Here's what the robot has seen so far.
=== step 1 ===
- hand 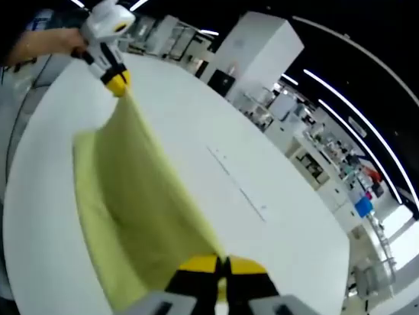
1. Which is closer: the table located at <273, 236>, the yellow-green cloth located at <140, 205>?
The yellow-green cloth.
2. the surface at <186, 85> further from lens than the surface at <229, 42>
No.
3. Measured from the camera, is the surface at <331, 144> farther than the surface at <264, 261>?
Yes.
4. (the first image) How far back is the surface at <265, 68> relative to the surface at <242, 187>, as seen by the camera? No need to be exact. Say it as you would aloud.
Two hundred thirty-one centimetres.
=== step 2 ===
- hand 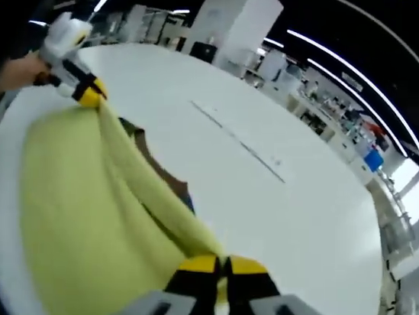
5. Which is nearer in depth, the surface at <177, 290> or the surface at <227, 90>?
The surface at <177, 290>.
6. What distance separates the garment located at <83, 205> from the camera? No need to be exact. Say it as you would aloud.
Eleven centimetres.
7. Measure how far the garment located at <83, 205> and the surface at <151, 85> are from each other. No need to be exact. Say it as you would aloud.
Thirty-nine centimetres.
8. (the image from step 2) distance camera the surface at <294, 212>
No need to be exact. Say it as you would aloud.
Twenty-two centimetres.
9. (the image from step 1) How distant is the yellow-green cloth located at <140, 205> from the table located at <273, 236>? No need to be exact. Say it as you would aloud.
Thirty-three centimetres.
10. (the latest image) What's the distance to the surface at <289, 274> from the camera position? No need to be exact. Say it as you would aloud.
Fourteen centimetres.
